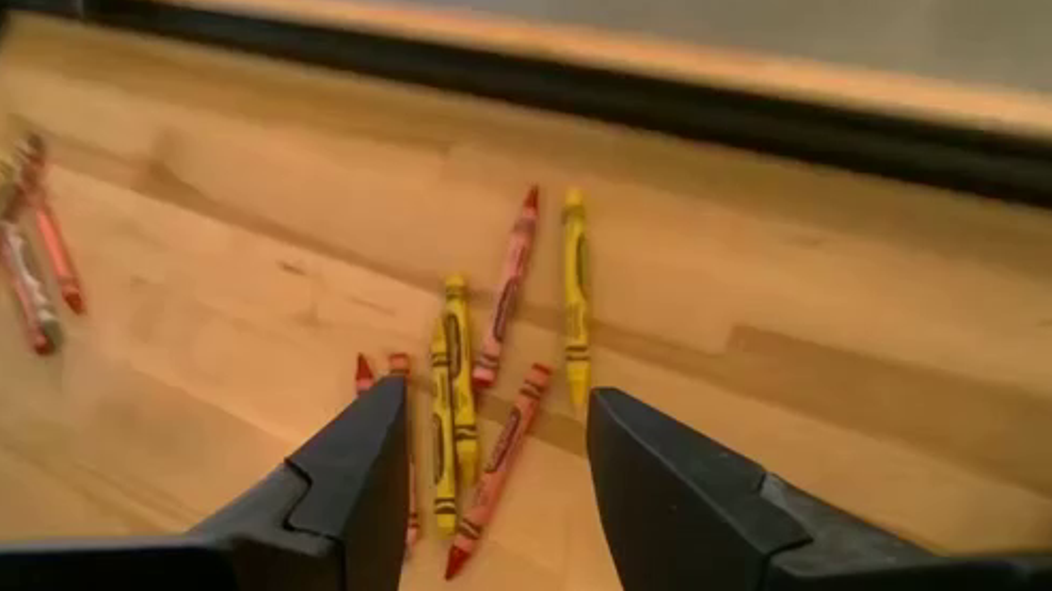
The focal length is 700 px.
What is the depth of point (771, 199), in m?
0.281
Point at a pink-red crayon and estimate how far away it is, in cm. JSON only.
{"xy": [476, 515], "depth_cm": 28.1}
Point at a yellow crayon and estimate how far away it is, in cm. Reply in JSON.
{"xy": [572, 218], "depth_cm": 30.1}
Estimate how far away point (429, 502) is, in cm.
29.2
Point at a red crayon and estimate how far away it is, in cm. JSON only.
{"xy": [397, 357], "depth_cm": 31.1}
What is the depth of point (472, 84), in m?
0.336
